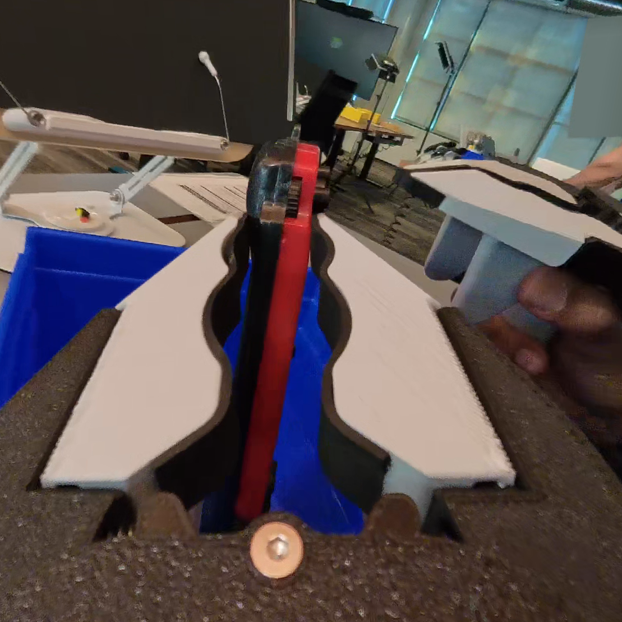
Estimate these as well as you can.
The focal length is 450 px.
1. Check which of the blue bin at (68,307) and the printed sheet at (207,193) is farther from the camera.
printed sheet
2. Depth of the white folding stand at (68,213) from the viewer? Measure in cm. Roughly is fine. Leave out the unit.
48
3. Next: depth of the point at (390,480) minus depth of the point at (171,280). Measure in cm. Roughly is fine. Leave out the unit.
-3
